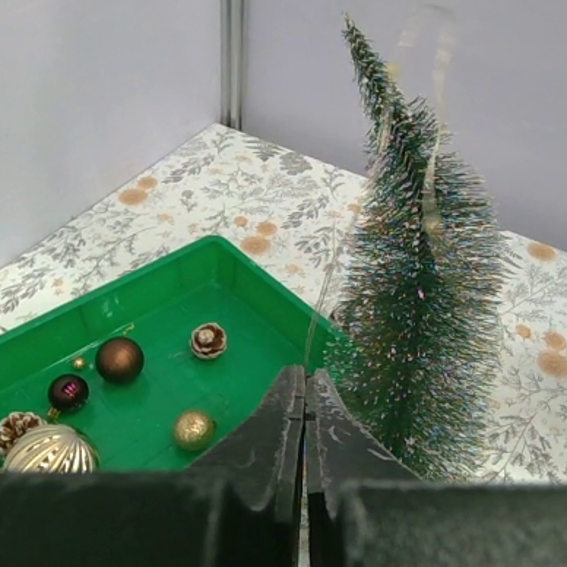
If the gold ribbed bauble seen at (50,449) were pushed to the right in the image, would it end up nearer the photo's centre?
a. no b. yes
b
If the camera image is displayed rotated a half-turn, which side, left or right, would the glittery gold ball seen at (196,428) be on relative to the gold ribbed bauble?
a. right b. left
b
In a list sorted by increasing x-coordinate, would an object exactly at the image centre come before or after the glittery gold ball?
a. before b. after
b
